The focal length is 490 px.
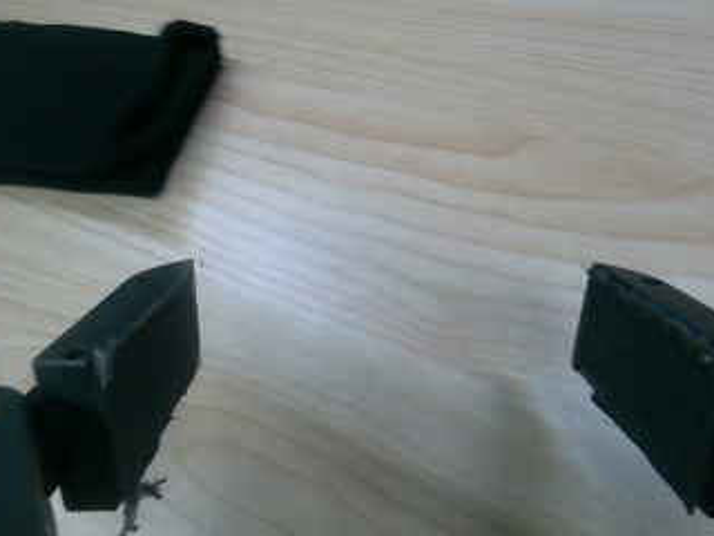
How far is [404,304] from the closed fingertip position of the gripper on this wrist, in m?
0.024

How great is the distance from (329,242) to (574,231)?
0.236ft

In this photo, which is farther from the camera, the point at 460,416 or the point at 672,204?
the point at 672,204

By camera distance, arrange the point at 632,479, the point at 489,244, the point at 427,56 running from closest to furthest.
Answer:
the point at 632,479 → the point at 489,244 → the point at 427,56

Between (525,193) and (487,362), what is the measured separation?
57mm

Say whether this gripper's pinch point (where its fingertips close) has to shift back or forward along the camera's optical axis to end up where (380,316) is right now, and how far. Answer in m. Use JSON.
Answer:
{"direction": "forward", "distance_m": 0.021}

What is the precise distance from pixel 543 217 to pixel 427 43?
0.296 feet

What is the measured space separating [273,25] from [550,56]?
4.45 inches

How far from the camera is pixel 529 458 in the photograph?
113 millimetres

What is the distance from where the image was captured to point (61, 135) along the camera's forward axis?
0.171 m

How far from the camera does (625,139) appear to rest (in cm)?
16.0

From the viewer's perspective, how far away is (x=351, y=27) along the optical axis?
20.0 cm

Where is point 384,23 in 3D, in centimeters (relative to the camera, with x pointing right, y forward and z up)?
(1.1, 20.0, 10.1)

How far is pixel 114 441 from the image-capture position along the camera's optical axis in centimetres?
6.6

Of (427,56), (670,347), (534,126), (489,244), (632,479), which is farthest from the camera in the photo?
(427,56)

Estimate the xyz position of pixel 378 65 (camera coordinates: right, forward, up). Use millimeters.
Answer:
(8, 186, 78)

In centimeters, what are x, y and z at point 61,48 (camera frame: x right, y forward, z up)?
(-11.6, 18.4, 8.6)

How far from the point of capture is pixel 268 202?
6.16 inches

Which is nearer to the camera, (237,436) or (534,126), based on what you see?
(237,436)

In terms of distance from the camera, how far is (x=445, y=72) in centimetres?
18.2

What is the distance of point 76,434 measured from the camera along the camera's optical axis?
2.54 inches

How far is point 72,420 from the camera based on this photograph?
0.210ft

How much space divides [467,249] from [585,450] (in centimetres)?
5.9

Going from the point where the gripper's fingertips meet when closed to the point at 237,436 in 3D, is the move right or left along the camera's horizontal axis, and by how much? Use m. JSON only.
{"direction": "left", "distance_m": 0.034}

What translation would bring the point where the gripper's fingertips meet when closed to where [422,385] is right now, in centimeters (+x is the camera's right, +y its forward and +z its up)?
(1.2, 1.0, -2.3)

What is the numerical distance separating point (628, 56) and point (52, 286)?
212mm

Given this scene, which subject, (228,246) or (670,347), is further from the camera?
(228,246)
